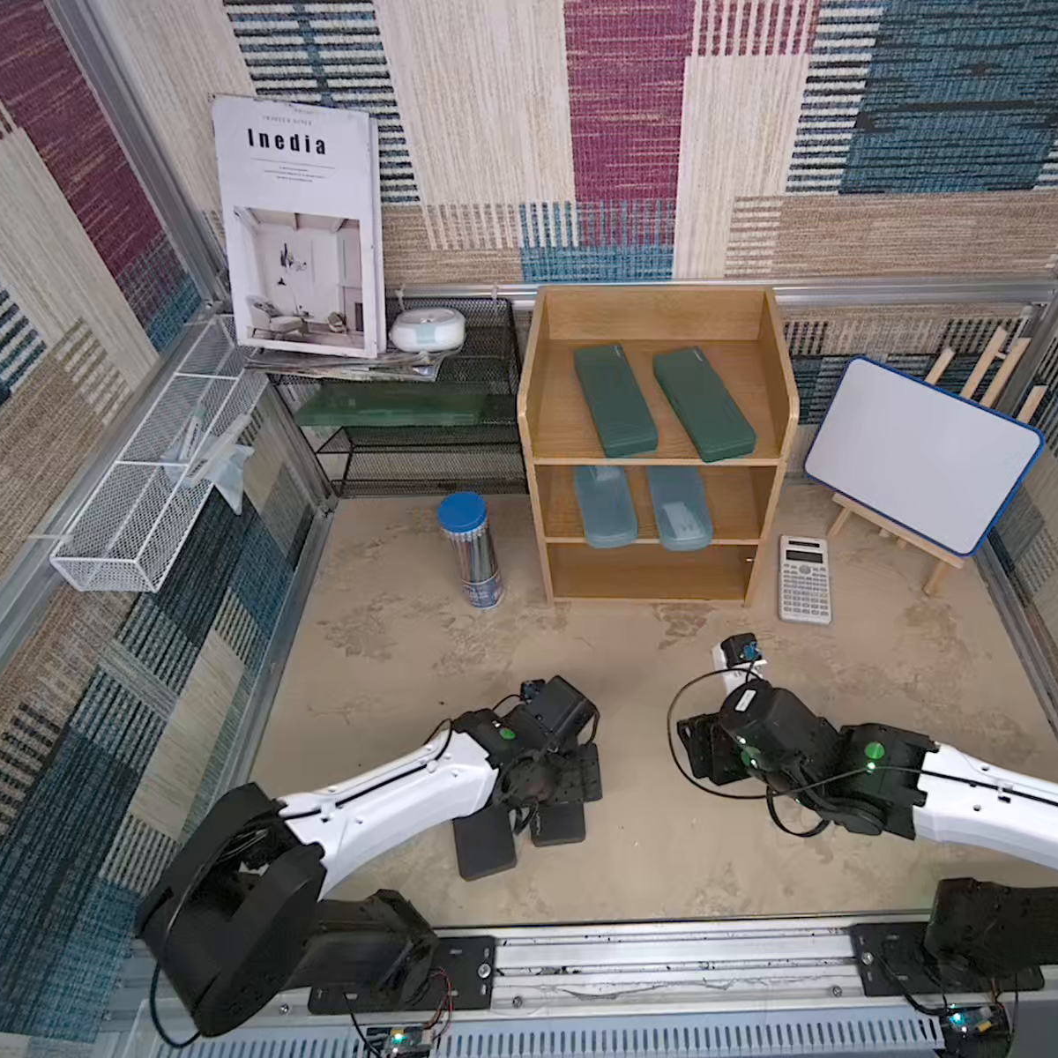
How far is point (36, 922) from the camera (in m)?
0.652
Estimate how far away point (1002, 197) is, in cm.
88.2
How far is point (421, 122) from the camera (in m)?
0.794
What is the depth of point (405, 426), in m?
0.932
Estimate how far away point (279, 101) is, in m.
0.766
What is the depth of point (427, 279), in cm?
95.3
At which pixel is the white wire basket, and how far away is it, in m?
(125, 532), 0.718 m
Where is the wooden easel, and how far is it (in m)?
(1028, 401), 0.909 m
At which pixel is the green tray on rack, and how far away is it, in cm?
(332, 401), 101.2 cm
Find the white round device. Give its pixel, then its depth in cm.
(424, 329), 87.6 cm
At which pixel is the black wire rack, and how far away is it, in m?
(353, 459), 1.186 m
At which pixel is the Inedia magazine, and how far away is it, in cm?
(305, 185), 77.5 cm
